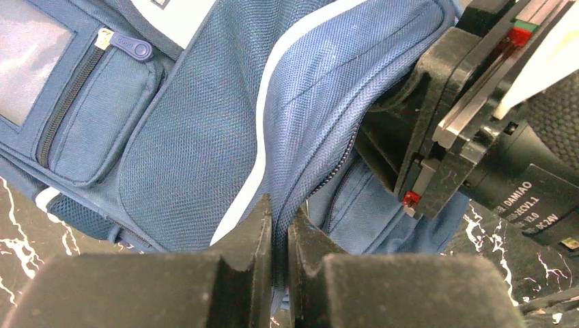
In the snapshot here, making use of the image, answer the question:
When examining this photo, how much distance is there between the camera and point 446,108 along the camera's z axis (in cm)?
10.1

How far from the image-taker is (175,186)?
188mm

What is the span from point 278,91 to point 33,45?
0.649ft

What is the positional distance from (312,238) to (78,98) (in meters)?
0.20

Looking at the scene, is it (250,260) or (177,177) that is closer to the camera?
(250,260)

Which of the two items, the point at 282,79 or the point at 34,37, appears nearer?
the point at 282,79

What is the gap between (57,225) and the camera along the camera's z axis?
323 millimetres

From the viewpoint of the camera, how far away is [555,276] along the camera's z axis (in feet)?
1.07

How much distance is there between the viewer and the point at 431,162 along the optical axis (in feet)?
0.41

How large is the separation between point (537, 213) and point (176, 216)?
185mm

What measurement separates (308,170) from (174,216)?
0.394 feet

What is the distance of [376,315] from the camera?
30 millimetres

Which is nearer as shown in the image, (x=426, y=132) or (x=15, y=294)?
(x=426, y=132)

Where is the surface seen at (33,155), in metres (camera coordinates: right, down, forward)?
(-0.176, -0.008, 0.204)

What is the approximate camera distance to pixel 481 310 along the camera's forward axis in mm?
30

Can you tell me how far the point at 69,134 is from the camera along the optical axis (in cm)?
20.1

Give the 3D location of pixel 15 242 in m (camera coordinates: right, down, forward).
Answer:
(-0.301, 0.085, 0.326)

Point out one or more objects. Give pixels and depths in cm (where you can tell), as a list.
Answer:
- student bag (191, 137): 18.4 cm
- open zipper track (337, 169)
